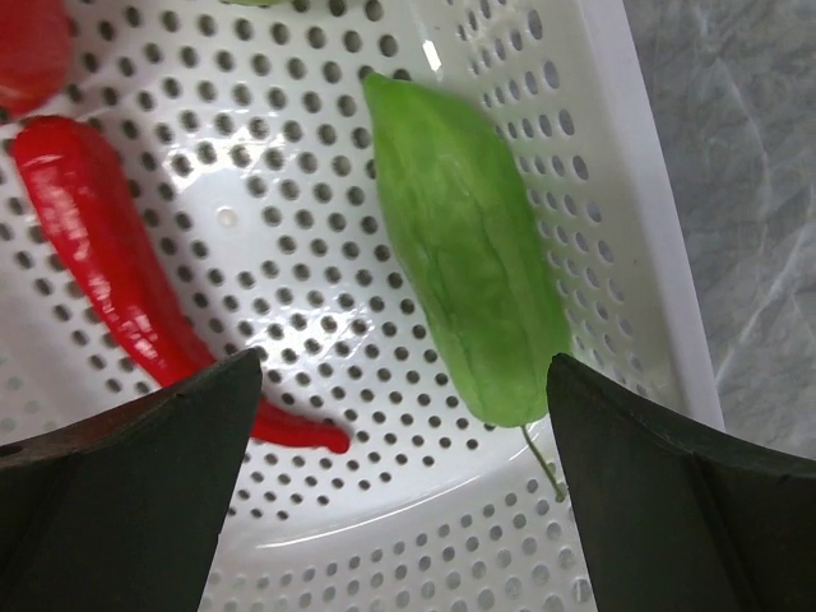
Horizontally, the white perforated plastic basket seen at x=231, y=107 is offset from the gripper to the left.
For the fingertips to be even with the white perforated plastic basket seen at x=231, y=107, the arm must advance 8 centimetres.
